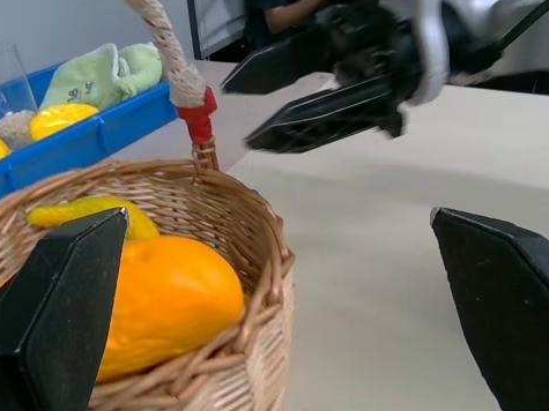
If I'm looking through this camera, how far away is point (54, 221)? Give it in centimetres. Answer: 28.2 cm.
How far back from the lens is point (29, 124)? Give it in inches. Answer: 19.9 in.
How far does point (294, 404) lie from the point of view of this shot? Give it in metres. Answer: 0.268 m.
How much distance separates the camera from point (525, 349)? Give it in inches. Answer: 3.0 in.
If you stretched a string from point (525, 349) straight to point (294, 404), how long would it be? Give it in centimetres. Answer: 21.6 cm.
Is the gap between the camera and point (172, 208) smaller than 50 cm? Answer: Yep.
